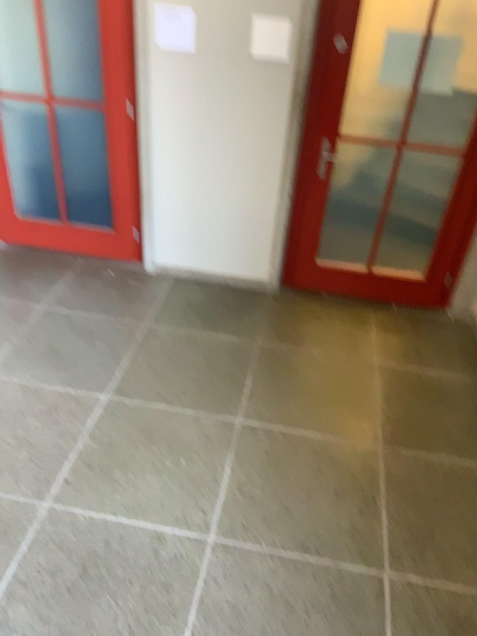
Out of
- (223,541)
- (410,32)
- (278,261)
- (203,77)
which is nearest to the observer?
(223,541)

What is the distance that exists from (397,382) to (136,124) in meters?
2.30

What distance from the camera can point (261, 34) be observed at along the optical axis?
294cm

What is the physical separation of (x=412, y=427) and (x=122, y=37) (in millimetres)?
2785

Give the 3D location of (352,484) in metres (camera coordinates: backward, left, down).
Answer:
(-2.48, -0.54, 0.81)

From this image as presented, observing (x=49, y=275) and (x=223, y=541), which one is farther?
(x=49, y=275)

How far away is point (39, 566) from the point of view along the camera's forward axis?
207cm

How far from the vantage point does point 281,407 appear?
286 centimetres

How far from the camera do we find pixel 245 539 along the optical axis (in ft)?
7.27

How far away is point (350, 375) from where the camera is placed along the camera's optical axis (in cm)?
312

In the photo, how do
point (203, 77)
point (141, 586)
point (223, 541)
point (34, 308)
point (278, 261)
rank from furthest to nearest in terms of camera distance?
point (278, 261) → point (34, 308) → point (203, 77) → point (223, 541) → point (141, 586)

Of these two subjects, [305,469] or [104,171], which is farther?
[104,171]

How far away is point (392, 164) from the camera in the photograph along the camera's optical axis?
3268mm

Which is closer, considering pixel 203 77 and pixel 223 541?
pixel 223 541

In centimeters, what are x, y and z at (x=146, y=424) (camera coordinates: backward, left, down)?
(-269, 46, 58)

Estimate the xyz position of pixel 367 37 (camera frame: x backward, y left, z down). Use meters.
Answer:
(-2.95, -0.72, -1.52)

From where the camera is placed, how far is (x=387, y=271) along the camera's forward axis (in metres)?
3.72

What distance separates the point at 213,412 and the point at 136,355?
2.09ft

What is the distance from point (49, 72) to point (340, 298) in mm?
2426

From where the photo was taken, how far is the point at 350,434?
8.96 feet

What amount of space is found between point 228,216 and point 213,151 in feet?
1.47

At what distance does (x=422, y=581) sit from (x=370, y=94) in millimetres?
2544

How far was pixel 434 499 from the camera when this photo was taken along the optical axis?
244 cm
